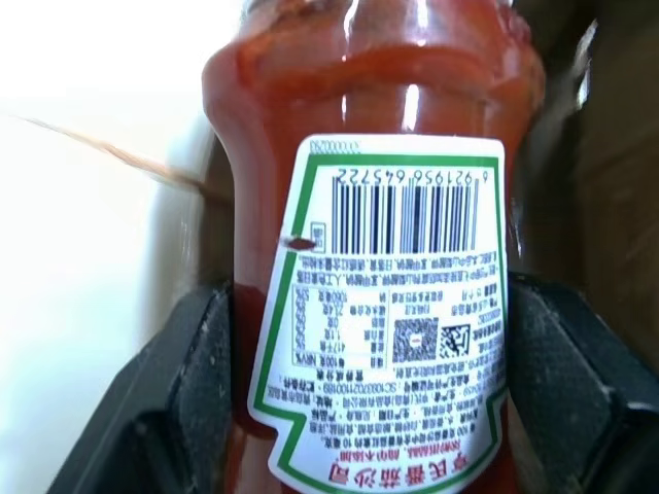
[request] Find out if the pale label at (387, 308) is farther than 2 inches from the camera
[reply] Yep
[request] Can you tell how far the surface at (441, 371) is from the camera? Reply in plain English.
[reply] Estimated at 2.7 inches.
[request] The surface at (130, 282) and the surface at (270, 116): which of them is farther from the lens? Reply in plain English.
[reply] I'd go with the surface at (130, 282).
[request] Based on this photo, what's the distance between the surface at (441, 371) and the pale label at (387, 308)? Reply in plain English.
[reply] Just about 0.6 inches.
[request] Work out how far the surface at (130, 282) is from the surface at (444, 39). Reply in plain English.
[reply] Close to 5.4 inches.
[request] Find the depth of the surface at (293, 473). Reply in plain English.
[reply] 2.8 inches, roughly.
